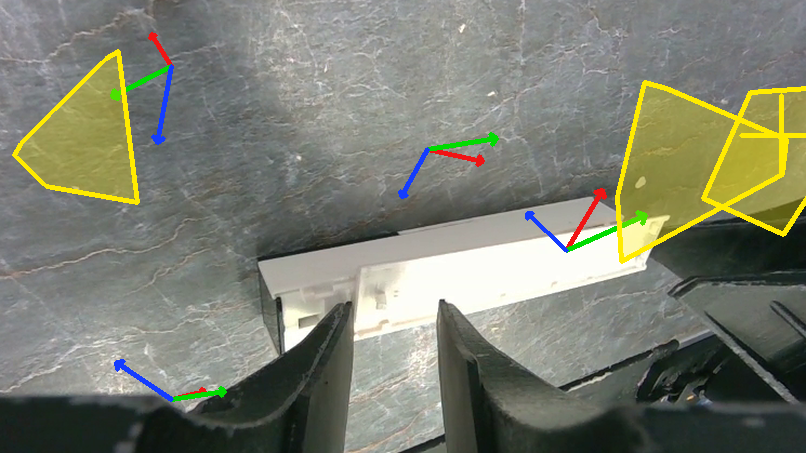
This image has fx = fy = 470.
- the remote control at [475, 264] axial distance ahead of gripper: 2.4 cm
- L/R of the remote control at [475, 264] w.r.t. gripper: right
